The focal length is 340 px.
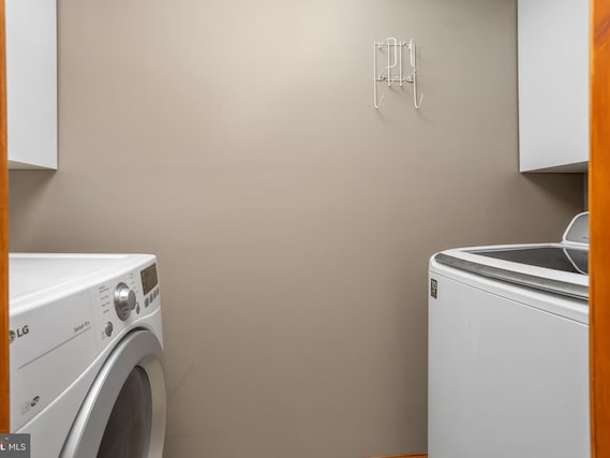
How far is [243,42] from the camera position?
1.33 metres

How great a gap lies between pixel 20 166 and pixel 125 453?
41.2 inches

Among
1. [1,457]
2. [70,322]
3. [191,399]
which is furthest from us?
[191,399]

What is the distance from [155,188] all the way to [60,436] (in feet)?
3.15

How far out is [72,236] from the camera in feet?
4.21

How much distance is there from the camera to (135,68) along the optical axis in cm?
129

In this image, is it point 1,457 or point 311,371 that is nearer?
point 1,457

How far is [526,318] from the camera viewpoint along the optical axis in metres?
0.68

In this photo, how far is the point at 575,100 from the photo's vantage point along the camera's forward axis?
1173 millimetres

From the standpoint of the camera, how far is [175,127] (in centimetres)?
131

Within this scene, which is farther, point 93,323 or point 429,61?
point 429,61

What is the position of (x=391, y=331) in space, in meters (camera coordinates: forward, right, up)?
(1.41, 0.36, -0.43)

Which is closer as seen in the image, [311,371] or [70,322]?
[70,322]

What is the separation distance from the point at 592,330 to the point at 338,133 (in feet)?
3.78

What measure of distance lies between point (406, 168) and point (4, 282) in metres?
1.34

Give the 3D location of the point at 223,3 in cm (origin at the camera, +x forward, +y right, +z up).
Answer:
(132, -32, 88)

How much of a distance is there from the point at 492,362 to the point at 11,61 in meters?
1.58

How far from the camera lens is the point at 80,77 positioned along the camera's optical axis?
4.17ft

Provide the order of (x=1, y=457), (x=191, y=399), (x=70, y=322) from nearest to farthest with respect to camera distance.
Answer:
(x=1, y=457)
(x=70, y=322)
(x=191, y=399)

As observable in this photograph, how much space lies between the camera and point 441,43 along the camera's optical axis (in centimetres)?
142

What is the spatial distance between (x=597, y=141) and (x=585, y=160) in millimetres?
1048

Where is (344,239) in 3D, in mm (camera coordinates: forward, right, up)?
(1391, 161, -44)

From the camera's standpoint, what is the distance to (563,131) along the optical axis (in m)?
1.24
